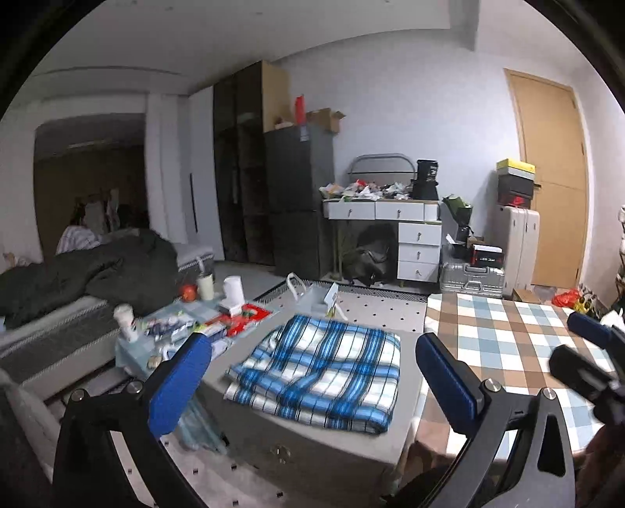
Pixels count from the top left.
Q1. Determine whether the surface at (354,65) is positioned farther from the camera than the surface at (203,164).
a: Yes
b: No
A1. b

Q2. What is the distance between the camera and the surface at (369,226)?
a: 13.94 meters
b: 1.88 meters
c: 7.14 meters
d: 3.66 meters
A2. b

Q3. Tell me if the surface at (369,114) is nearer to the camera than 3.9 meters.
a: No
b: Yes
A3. b

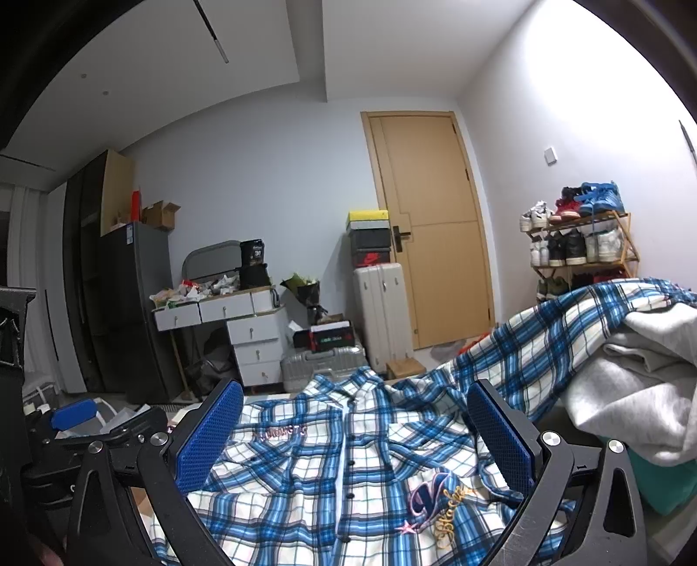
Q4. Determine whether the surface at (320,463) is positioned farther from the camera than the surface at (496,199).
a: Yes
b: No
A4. b

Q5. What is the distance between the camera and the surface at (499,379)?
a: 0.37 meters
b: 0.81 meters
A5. a

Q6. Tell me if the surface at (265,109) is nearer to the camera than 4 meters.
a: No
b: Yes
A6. b

